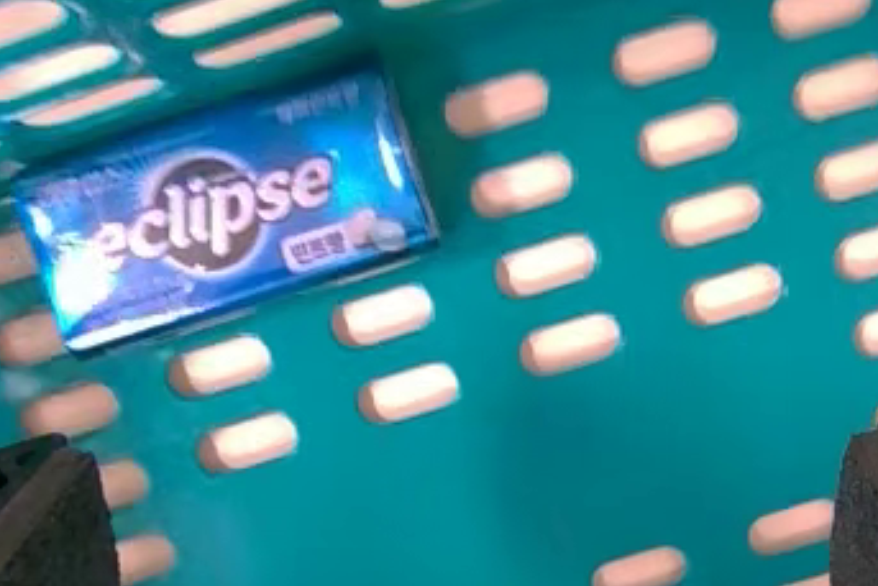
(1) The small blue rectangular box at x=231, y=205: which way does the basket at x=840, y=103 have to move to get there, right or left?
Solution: Left.
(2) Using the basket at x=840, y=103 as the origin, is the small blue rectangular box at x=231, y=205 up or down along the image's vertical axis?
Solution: Down.
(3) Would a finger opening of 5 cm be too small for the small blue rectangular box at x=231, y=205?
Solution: No.
